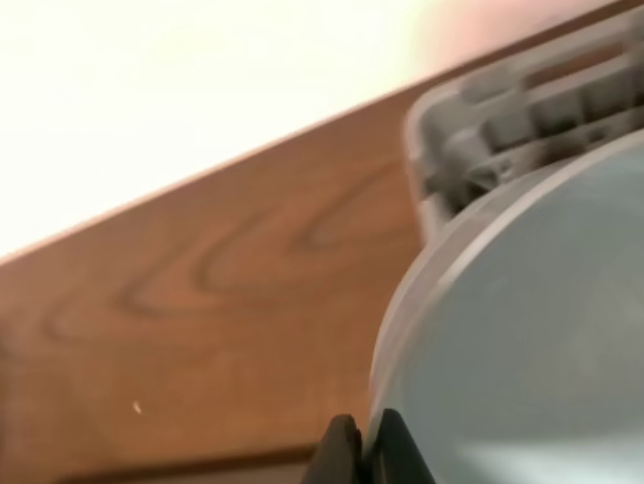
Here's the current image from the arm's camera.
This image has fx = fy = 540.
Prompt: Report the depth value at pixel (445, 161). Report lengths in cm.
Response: 34.3 cm

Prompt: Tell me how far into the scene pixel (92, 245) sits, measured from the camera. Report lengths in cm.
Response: 58.5 cm

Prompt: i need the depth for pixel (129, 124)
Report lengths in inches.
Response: 17.8 in

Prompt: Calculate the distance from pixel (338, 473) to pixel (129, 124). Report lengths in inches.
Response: 17.0 in

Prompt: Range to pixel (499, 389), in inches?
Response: 4.8 in

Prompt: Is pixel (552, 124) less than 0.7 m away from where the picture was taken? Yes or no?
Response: yes

